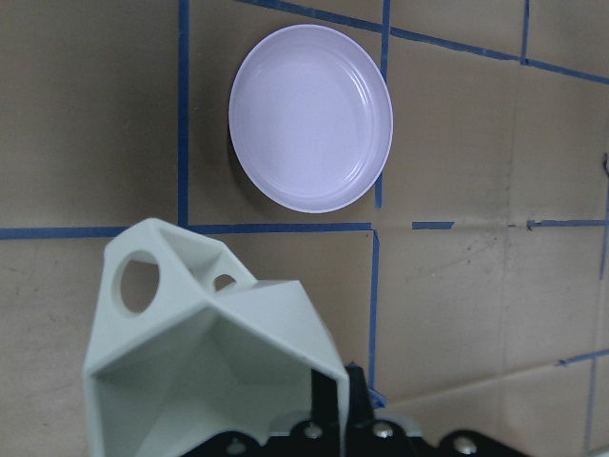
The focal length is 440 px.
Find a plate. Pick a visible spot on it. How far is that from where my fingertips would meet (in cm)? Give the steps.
Where the fingertips would meet: at (341, 388), depth ≈ 16.0 cm
Plate: at (311, 114), depth ≈ 49.6 cm
Forward = object depth − fingertip depth = 49.6 − 16.0 = 33.6 cm
Right of the fingertips ≈ -0.8 cm
Down from the fingertips ≈ -18.6 cm
Distance = √(forward² + right² + down²) = √(33.6² + (-0.8)² + (-18.6)²) = 38.4 cm
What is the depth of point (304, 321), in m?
0.159
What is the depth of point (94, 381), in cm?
13.5
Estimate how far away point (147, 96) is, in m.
0.423
